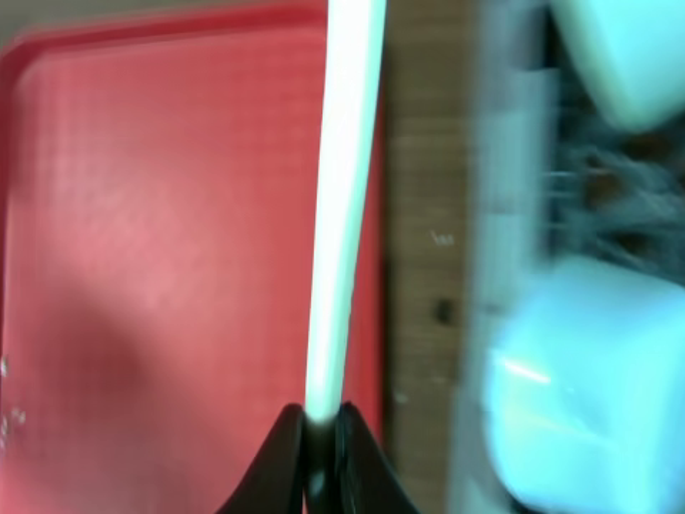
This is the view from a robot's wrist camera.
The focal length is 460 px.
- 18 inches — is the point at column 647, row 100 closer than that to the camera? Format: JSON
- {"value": true}
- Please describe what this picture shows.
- Dark gripper jaws hold a long, slender white object above a wooden surface, with a red tray on the left and blurred pale blue and white objects on the right.
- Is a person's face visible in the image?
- No, none is visible.
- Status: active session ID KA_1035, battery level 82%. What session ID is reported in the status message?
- The reported session ID is KA_1035.
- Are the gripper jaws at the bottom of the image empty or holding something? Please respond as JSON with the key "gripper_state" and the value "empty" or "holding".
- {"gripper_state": "holding"}
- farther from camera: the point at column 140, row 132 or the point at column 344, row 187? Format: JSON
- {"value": "point at column 140, row 132"}
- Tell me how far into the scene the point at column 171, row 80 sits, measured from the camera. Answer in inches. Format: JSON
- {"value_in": 13.0}
